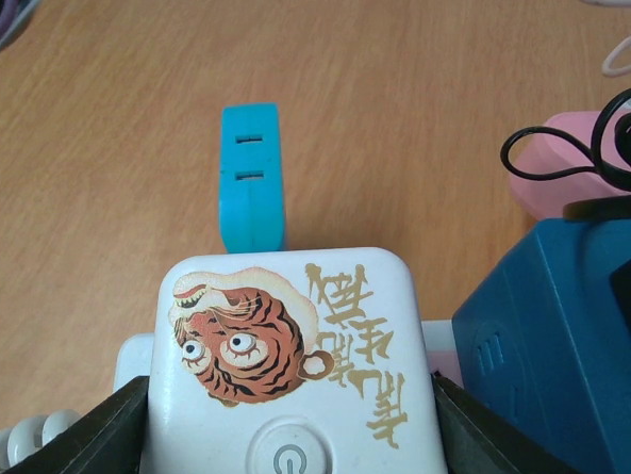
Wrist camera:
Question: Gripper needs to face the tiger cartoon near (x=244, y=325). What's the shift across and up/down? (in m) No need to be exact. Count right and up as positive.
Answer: [-0.01, 0.02]

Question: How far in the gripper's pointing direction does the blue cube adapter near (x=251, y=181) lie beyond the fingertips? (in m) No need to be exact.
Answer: 0.03

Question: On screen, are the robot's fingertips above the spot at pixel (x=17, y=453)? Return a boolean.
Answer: true

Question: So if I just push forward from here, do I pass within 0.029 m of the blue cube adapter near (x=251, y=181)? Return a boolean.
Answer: false

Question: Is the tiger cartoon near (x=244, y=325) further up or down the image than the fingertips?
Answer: up

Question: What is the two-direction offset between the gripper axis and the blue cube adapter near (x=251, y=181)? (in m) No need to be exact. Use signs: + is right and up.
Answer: [-0.01, 0.04]

